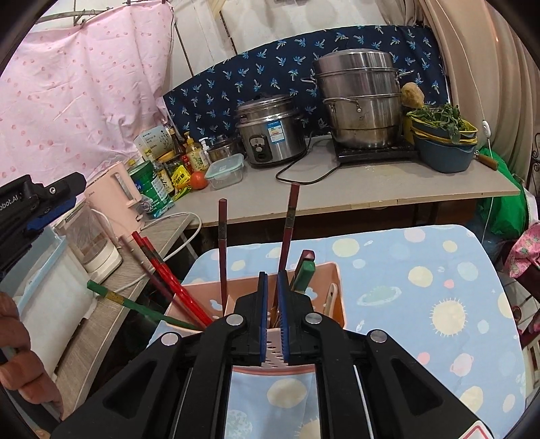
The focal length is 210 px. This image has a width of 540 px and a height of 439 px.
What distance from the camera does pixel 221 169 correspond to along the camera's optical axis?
0.727 meters

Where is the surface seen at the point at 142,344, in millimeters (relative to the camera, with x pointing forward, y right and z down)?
(481, -401, 366)

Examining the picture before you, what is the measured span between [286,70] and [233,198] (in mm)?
643

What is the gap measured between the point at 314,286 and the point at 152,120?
1.163m

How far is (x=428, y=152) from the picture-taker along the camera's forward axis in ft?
1.500

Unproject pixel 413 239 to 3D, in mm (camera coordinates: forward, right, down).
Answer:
(350, 284, 26)

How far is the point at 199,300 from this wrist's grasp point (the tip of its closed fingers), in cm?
15.8

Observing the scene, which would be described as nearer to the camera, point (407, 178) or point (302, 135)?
point (407, 178)

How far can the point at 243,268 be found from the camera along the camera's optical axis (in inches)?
17.50

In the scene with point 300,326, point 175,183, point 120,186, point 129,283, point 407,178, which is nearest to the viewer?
point 300,326

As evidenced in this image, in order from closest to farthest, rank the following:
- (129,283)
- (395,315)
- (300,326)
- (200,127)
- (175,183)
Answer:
(300,326), (395,315), (129,283), (175,183), (200,127)

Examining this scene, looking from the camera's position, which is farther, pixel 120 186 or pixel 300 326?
pixel 120 186

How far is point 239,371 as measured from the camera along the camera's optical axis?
253 millimetres

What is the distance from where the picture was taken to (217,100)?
2.963 feet

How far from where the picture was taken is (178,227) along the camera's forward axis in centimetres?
55.0

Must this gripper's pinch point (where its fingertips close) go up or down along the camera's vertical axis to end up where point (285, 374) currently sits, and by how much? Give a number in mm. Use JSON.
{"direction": "down", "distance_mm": 165}

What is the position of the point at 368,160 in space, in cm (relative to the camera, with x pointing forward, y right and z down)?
(59.0, 30.8, -21.2)

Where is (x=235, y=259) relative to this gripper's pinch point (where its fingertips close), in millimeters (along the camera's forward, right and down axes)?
(348, -86, 39)

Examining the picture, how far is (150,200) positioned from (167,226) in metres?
0.206

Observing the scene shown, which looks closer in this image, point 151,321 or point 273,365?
point 273,365

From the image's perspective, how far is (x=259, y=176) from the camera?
749 mm

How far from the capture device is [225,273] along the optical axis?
0.211 m

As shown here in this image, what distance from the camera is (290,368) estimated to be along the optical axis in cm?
22.7

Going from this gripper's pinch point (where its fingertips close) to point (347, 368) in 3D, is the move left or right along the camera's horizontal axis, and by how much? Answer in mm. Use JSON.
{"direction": "right", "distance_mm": 22}

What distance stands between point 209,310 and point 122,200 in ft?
1.773

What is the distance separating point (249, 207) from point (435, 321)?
51.4cm

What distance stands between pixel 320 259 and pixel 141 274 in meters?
0.407
